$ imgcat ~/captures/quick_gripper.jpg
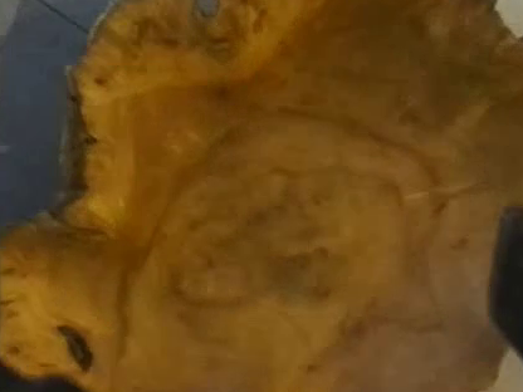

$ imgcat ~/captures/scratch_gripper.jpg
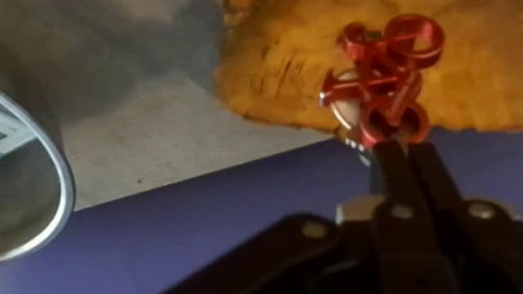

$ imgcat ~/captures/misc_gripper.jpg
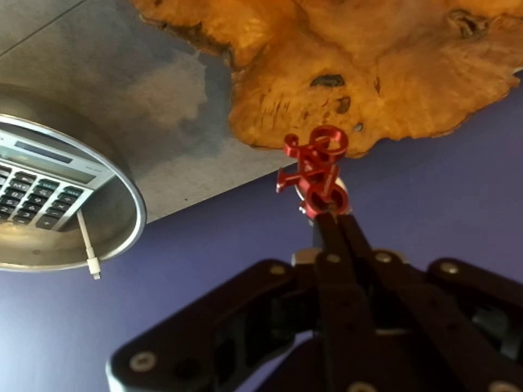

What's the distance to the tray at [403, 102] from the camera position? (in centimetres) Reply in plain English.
The distance between the camera and the tray at [403, 102] comes out to 31.7 cm.
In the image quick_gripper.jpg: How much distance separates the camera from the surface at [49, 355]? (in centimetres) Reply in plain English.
The camera is separated from the surface at [49, 355] by 41.5 cm.
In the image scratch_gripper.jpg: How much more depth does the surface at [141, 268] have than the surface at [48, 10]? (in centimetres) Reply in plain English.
From the camera, the surface at [141, 268] is more distant than the surface at [48, 10] by 12.8 cm.
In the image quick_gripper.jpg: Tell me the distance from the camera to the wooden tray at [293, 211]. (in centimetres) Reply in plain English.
The camera is separated from the wooden tray at [293, 211] by 43.7 cm.
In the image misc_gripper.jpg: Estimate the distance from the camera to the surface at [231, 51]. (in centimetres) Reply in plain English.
The camera sees the surface at [231, 51] at a depth of 24.7 cm.
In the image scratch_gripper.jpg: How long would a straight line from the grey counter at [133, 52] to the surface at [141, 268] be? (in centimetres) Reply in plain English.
The surface at [141, 268] lies at a distance from the grey counter at [133, 52] of about 17.9 cm.
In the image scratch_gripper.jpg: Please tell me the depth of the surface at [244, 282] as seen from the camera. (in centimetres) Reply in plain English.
The camera depth at the surface at [244, 282] is 10.6 cm.
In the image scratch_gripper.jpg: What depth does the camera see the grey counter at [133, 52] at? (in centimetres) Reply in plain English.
The camera depth at the grey counter at [133, 52] is 36.7 cm.
